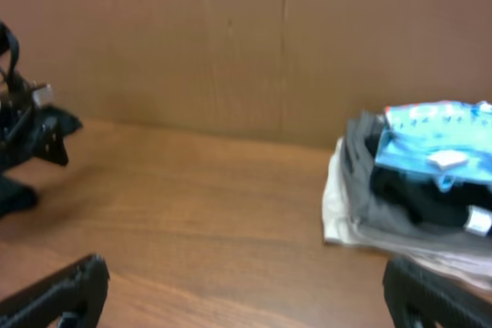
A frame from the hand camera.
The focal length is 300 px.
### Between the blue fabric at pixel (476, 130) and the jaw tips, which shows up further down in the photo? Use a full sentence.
In the photo, the jaw tips appear further down.

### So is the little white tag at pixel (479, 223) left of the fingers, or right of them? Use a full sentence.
Measured against the claw, the little white tag at pixel (479, 223) lies right.

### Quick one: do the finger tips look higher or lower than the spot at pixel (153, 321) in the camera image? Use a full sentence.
In the camera image, the finger tips appear higher than the spot at pixel (153, 321).

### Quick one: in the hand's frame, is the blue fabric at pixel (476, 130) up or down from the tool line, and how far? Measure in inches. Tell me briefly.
The gripper should go 2.2 in down.

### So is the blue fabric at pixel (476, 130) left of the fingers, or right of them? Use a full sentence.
Measured against the claw, the blue fabric at pixel (476, 130) lies right.

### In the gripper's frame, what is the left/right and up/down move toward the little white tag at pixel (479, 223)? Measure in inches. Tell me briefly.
Shift 12.5 in to the right and 6.7 in down.

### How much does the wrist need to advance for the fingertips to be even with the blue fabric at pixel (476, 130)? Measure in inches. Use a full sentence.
Measured along the approach axis, the fingertips are short of the blue fabric at pixel (476, 130) by 12.4 in.

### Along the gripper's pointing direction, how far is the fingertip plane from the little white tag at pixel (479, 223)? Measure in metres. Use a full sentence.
Only counting the approach direction, the little white tag at pixel (479, 223) is forward of the fingertip plane by 0.258 m.

